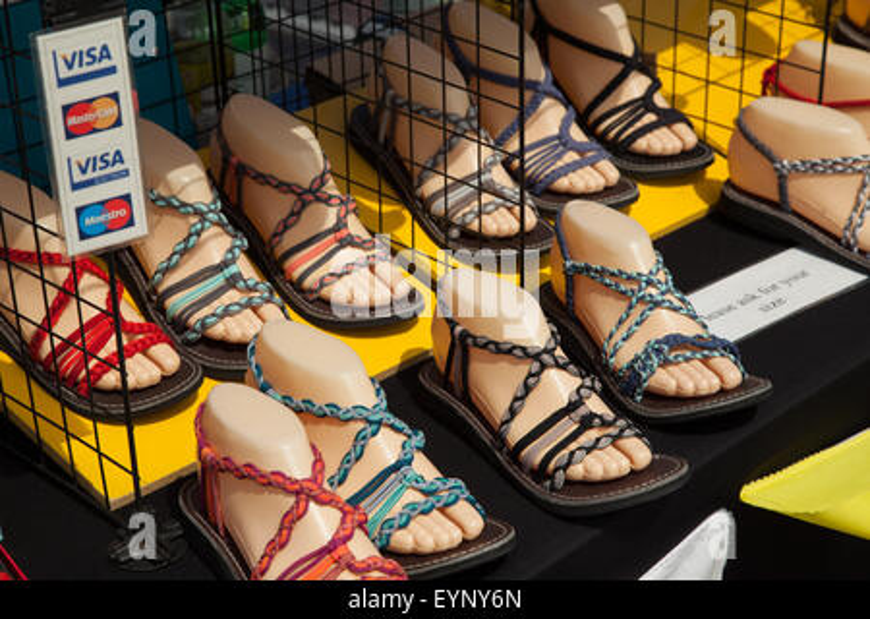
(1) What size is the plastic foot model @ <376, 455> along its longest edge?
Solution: The longest measurement of the plastic foot model @ <376, 455> is around 0.8 feet.
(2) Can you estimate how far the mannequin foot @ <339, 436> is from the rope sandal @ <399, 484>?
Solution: A string stretched from the rope sandal @ <399, 484> to the mannequin foot @ <339, 436> would measure 0.2 feet.
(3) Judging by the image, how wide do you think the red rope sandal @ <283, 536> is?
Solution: The estimated width of the red rope sandal @ <283, 536> is 0.3 feet.
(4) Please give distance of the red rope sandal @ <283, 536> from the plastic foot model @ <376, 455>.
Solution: The vector from the red rope sandal @ <283, 536> to the plastic foot model @ <376, 455> has a length of 0.4 feet.
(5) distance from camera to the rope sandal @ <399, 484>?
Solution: Relative to the camera, the rope sandal @ <399, 484> sits at a depth of 5.6 feet.
